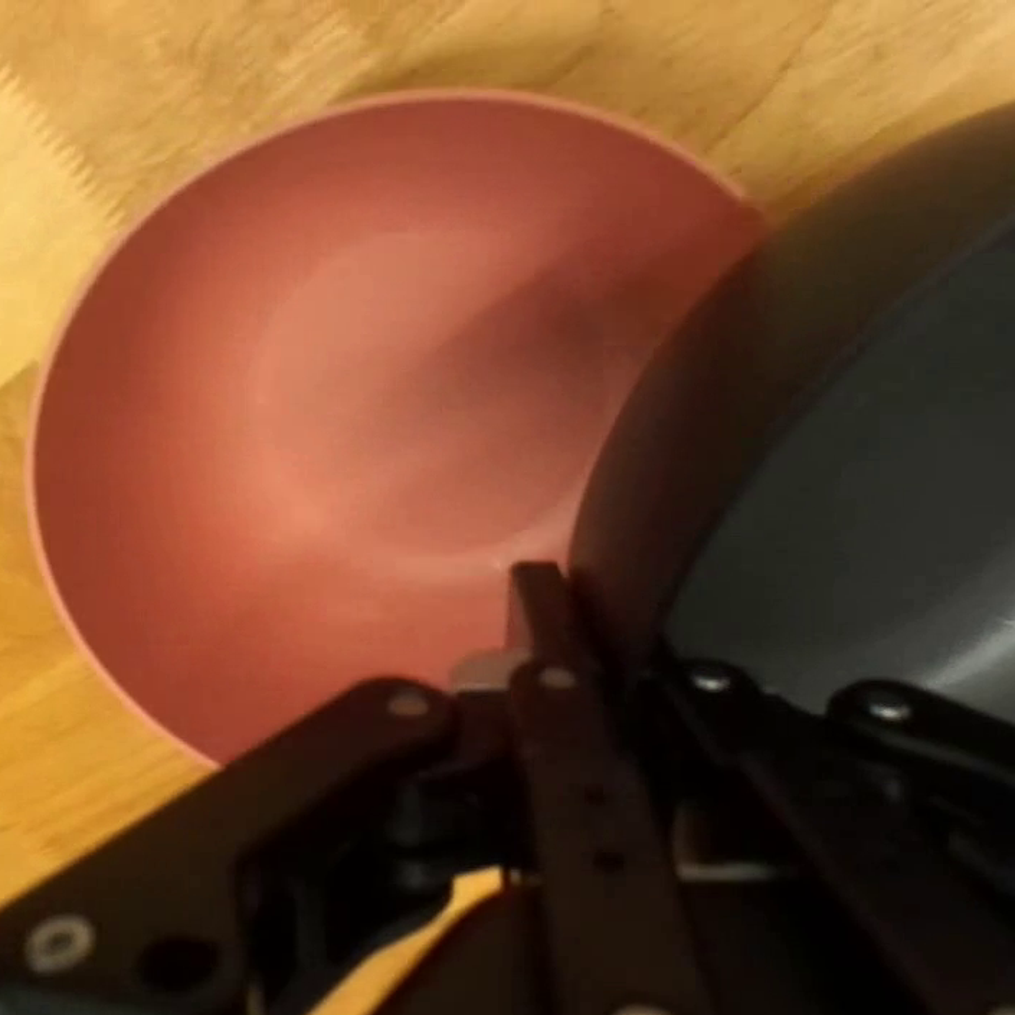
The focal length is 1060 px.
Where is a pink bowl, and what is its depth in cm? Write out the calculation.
Position in the image: (369, 321)
Opposite edges: (146, 714), (523, 95)
Apparent size = sqrt((523 - 146)^2 + (714 - 95)^2) = 725 px
Real size ≈ 17.0 cm
Distance = focal length * real size / apparent size = 1060 * 17.0 / 725 = 24.9 cm
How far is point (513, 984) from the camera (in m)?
0.083
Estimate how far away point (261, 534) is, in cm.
29.1
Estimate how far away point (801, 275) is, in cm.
12.6
